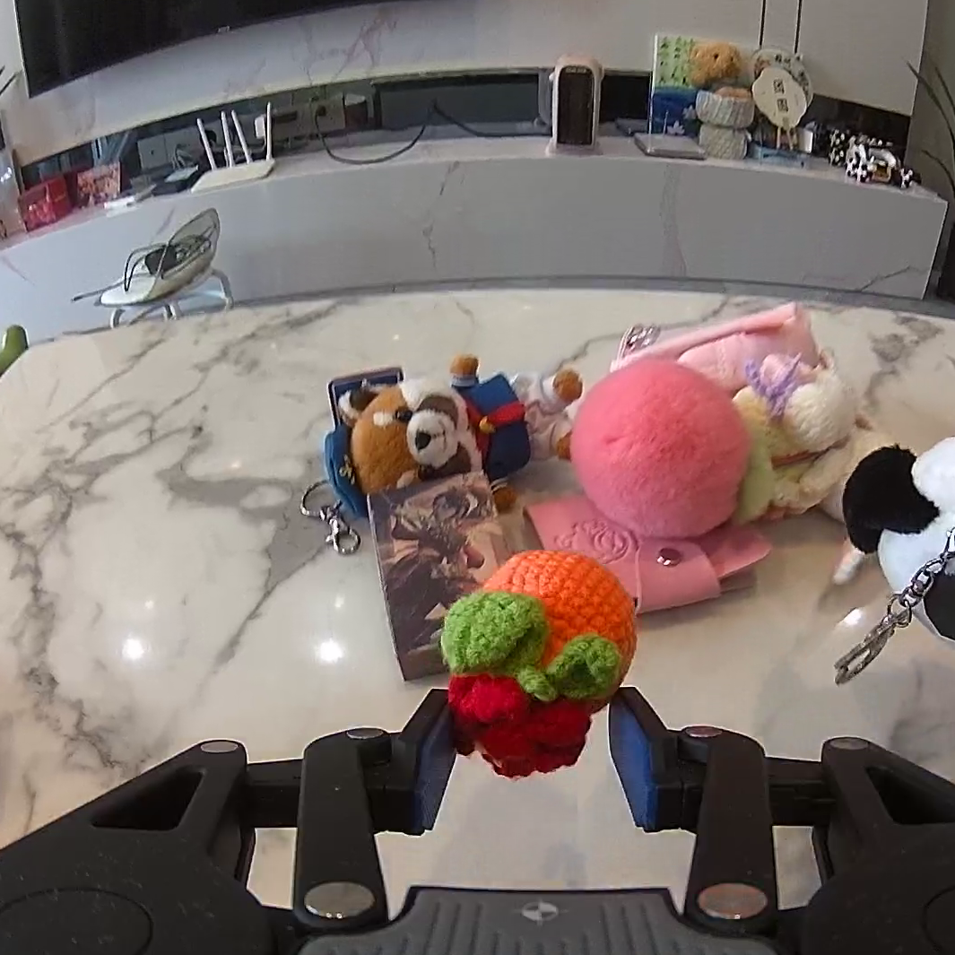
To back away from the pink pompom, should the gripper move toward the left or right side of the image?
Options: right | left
left
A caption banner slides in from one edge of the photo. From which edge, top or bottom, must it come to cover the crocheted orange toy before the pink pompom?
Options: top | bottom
bottom
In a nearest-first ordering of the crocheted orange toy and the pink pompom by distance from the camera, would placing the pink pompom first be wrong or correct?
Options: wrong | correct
wrong
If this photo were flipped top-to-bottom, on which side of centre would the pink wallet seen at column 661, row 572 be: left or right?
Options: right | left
right
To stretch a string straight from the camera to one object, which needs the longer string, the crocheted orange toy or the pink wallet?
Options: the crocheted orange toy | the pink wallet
the pink wallet
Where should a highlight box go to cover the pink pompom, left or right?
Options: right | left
right
